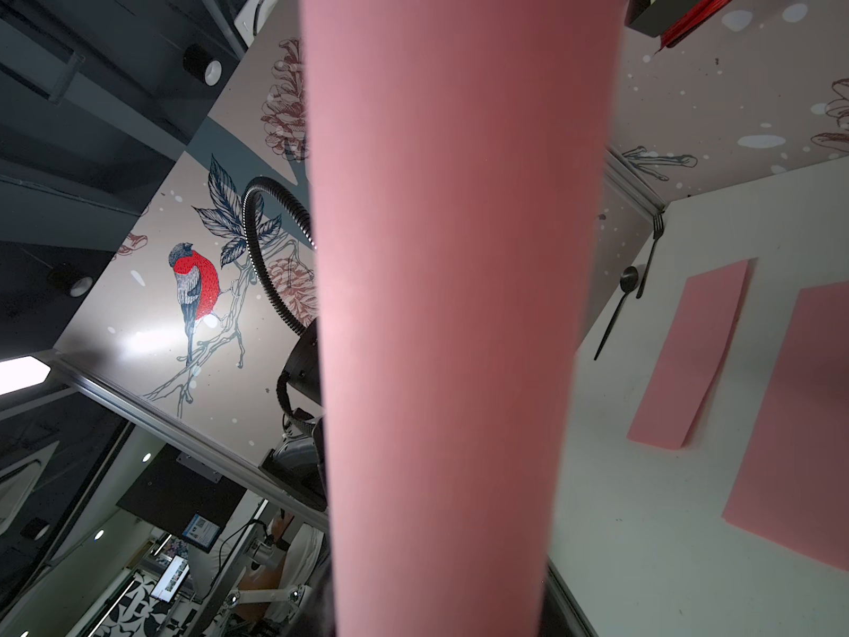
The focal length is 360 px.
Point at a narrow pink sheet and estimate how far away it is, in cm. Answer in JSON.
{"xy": [686, 352], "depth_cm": 55.9}
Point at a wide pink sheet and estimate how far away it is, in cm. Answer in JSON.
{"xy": [824, 420], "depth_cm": 37.2}
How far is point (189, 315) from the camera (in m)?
0.788
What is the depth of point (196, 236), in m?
0.779
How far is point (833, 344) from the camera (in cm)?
40.1
